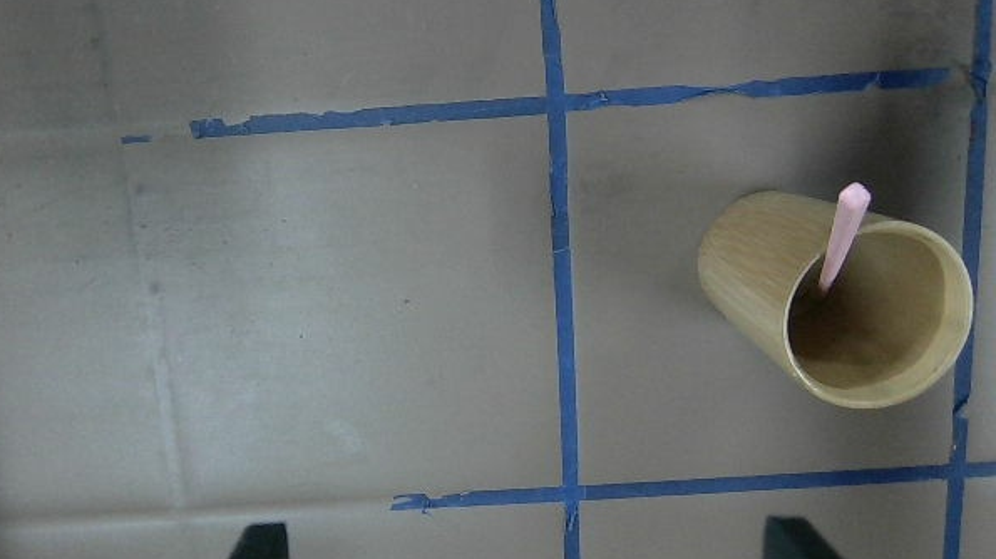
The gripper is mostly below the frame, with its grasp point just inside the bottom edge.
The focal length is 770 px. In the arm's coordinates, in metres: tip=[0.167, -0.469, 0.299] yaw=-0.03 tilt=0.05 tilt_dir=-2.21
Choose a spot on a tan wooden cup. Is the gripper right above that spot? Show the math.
Tan wooden cup: pixel (871, 345)
Going straight down, the gripper lands at: (499, 289)
Error right in the image ≈ 0.180 m
Error up in the image ≈ -0.016 m
Image right, in the arm's axes = (cos(yaw), sin(yaw)) = (cos(-0.03), sin(-0.03)) = (1.000, -0.030)
Image up, in the arm's axes = (-sin(yaw), cos(yaw)) = (0.030, 1.000)
Move = error right * image right + error up * image up = 0.180 * (1.000, -0.030) + (-0.016) * (0.030, 1.000) = (0.180, -0.021) m
Target = tip + move = (0.167, -0.469) + (0.180, -0.021) = (0.347, -0.490) m
Distance to move = sqrt(0.180^2 + (-0.021)^2) = 0.181 m
Lined up (within 0.02 m)? 0.181 >= 0.02, so no
